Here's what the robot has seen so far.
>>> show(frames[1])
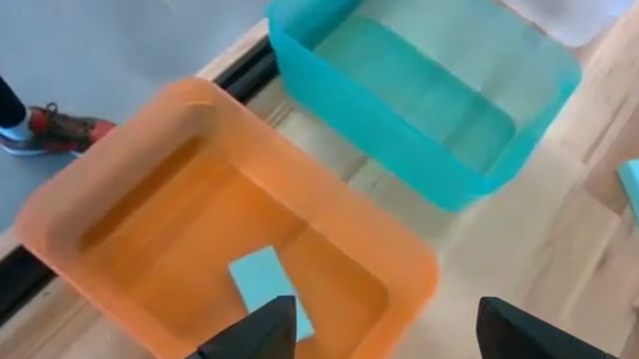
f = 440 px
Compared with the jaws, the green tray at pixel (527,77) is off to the right.
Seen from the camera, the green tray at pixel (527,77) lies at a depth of 13.0 inches.
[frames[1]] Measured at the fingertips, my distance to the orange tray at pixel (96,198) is 8.6 inches.
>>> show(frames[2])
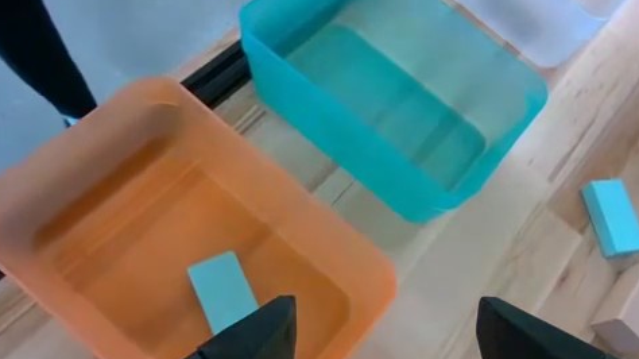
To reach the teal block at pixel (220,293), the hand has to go left.
